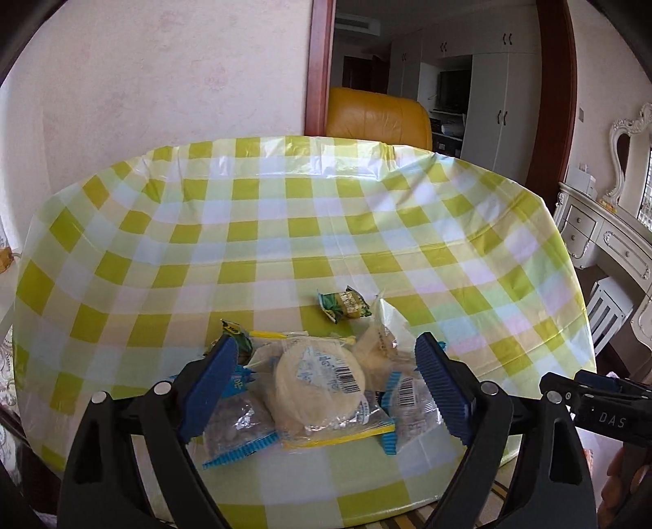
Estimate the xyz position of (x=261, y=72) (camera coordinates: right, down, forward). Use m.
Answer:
(-0.190, -0.577, 0.543)

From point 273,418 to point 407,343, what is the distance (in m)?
0.127

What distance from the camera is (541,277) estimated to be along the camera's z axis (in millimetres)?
321

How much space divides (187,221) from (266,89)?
1.524ft

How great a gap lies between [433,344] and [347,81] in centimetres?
492.6

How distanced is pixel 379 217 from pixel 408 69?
3405 millimetres

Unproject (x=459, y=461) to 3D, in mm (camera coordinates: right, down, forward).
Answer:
(120, 174, 155)

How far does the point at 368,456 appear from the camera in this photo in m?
0.169

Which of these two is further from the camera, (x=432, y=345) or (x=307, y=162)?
(x=307, y=162)

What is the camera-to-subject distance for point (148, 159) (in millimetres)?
436

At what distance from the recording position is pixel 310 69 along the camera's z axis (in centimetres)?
55.7

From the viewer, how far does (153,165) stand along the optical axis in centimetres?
43.9

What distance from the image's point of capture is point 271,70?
545 millimetres

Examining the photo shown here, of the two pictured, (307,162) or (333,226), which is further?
(307,162)

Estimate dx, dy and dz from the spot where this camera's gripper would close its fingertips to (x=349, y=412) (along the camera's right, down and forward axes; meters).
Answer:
(0.015, 0.058, 0.015)

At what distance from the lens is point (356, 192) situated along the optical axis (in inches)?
21.28

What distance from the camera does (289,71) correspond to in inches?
21.92

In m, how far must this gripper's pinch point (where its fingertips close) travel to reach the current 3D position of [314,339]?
0.064

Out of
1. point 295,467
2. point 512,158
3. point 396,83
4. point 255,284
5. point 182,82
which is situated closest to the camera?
point 295,467

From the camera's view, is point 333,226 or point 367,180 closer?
point 333,226

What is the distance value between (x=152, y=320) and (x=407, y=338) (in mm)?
306

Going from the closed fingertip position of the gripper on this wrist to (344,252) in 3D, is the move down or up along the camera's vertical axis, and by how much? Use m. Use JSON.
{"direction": "up", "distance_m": 0.066}

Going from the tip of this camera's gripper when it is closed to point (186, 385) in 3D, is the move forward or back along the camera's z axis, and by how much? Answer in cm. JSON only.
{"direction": "back", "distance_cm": 6.4}

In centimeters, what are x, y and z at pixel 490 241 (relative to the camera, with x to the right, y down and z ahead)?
(31.6, -5.6, 40.9)

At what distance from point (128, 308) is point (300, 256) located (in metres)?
0.285

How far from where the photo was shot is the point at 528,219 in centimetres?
35.2

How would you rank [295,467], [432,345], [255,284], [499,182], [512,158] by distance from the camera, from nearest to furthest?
1. [432,345]
2. [295,467]
3. [255,284]
4. [499,182]
5. [512,158]
